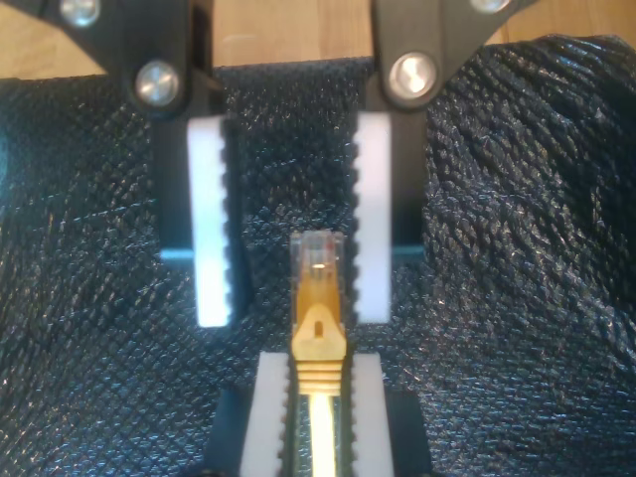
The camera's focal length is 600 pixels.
### what is distance between the black bubble wrap at <516, 297> and point <43, 158>
(A) 37 cm
(B) 79 cm
A

### the camera and point <490, 155> more than 80 cm apart?
(A) No
(B) Yes
A

### Tell me the distance from the viewpoint to the black bubble wrap at <516, 297>.
(A) 92 cm
(B) 43 cm
(C) 10 cm
(D) 20 cm
B

### Give me the depth of point <504, 388>.
(A) 98 cm
(B) 64 cm
(C) 42 cm
(D) 149 cm
C

### How much is the distance from point <490, 155> to point <67, 361>?
(A) 73 cm
(B) 34 cm
B

### From this vantage point, how far off is point <486, 103>?
(A) 66 cm
(B) 33 cm
(C) 46 cm
C

